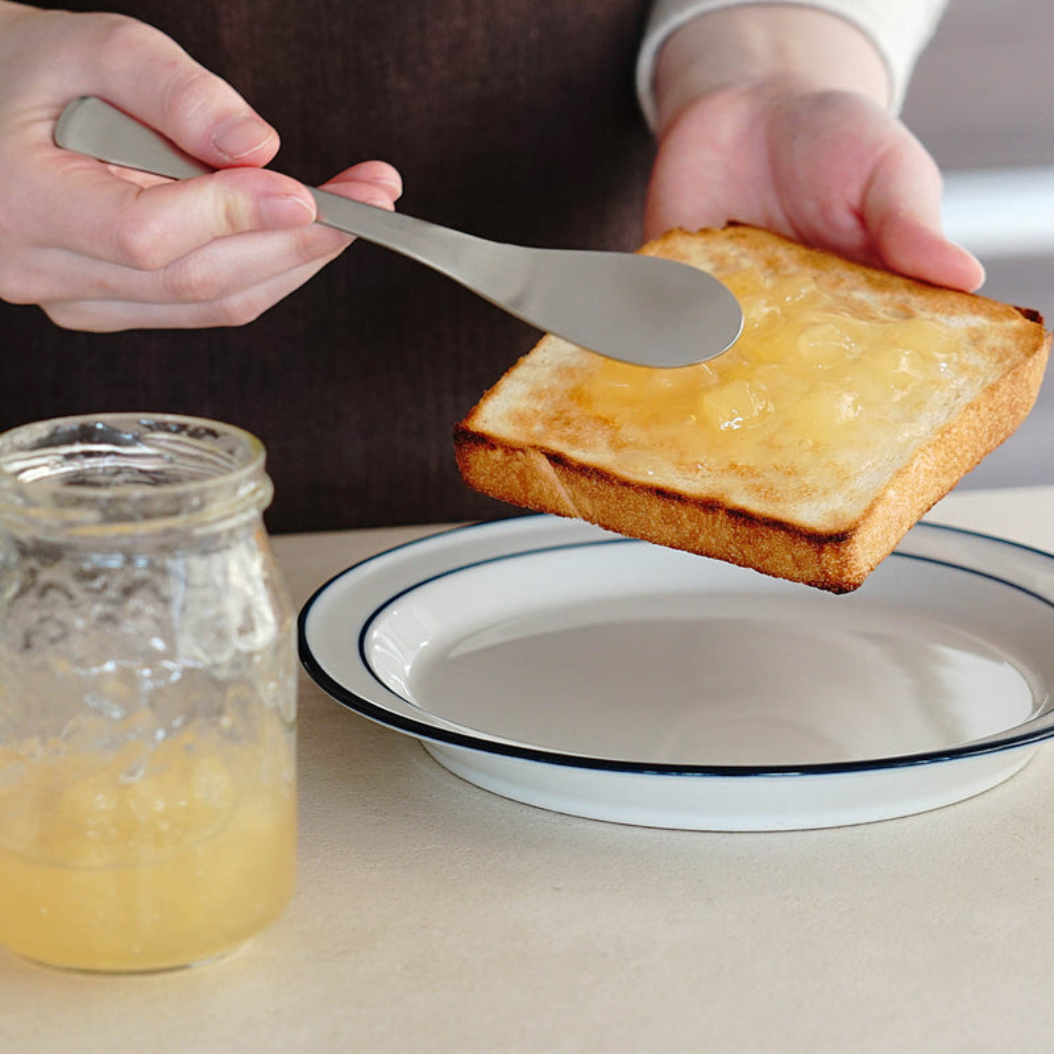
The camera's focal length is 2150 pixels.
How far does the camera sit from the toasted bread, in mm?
550 mm
